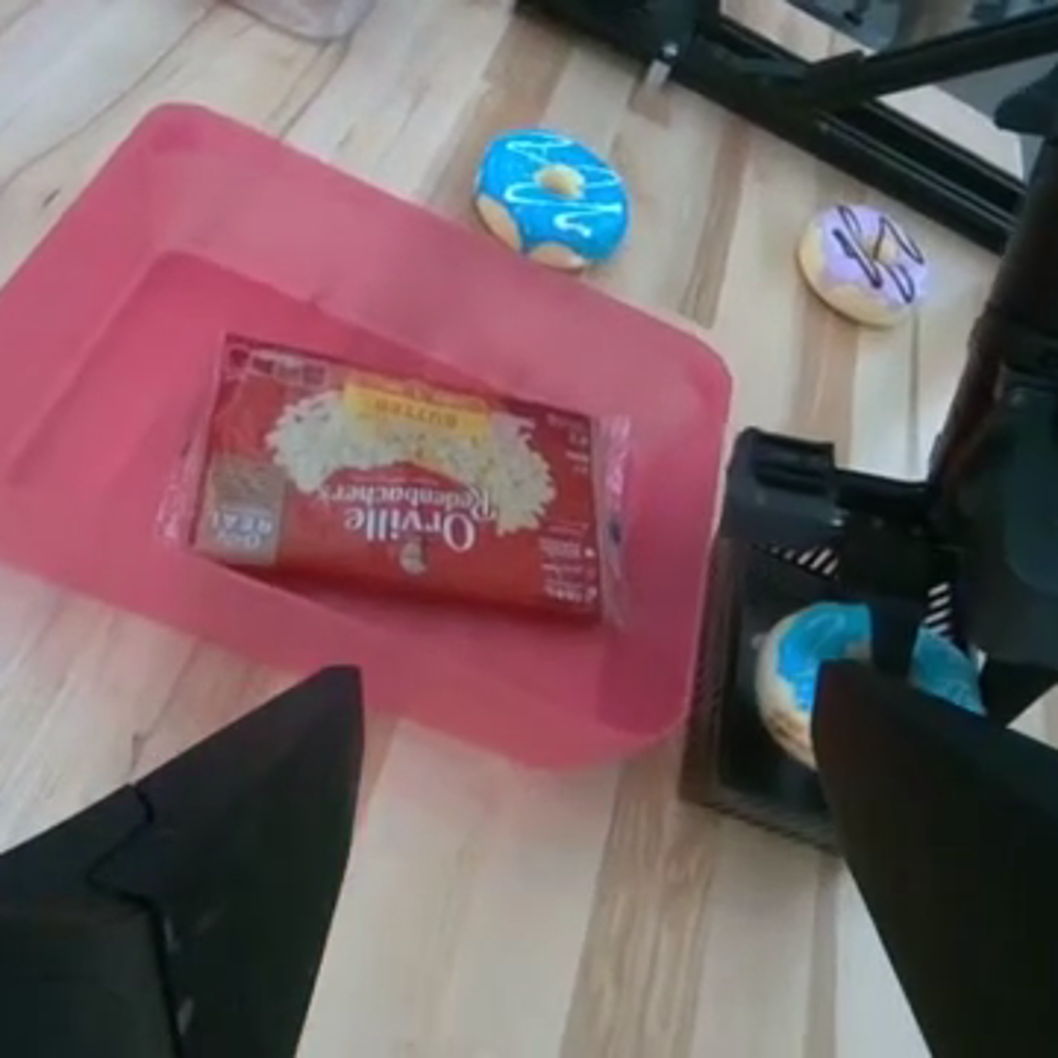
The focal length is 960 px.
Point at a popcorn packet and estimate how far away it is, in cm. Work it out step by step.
Location: (407, 501)
Opposite edges: (197, 441), (615, 538)
Size in the image = √((615 − 197)² + (538 − 441)²) = 429 px
Real size ≈ 17.3 cm
Distance = focal length × real size ÷ size in the image = 960 × 17.3 ÷ 429 = 38.7 cm
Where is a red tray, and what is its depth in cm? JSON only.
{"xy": [54, 339], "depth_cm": 34.3}
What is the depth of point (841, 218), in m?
0.573
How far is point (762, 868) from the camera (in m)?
0.369
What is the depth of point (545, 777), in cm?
35.5
